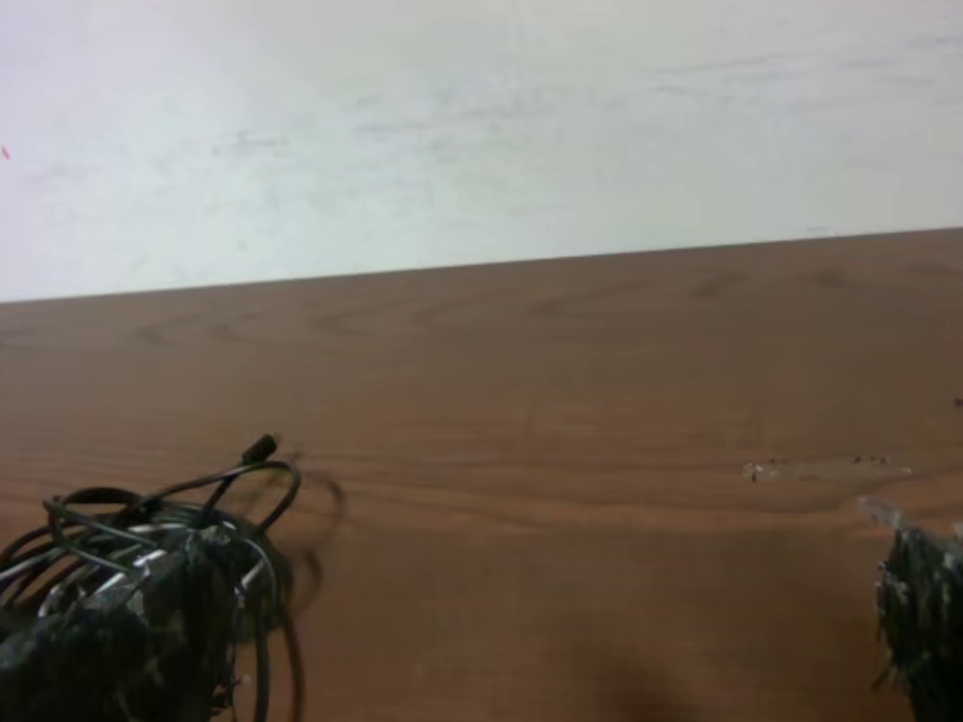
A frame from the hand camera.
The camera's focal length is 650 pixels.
Query: I need the distance between the fingertips and the small light scuff at [821, 472]. [inches] Digits only.
Result: 10.8
